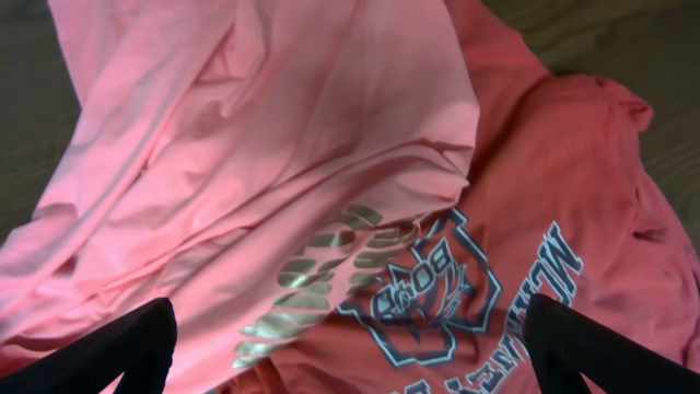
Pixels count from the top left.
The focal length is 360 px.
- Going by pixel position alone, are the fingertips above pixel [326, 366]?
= yes
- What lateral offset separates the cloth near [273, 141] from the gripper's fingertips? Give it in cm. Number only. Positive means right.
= -6.2
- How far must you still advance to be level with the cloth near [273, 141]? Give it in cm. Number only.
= 21.4
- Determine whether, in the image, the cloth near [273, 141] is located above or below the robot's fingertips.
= above
